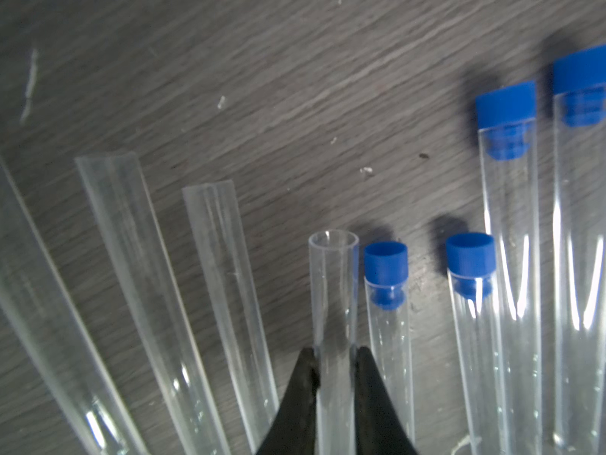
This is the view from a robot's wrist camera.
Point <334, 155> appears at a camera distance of 88 mm.
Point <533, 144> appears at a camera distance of 80 mm.
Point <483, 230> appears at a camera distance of 90 mm.
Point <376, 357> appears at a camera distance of 104 mm.
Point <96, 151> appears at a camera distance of 93 mm.
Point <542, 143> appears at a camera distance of 82 mm.
